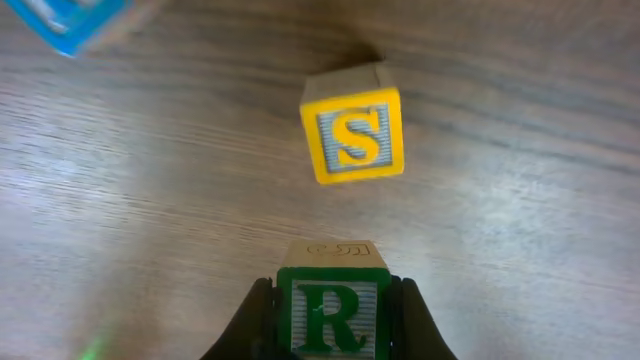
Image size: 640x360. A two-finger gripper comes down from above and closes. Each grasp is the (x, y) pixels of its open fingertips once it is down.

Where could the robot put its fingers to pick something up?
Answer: [[285, 125], [423, 100]]

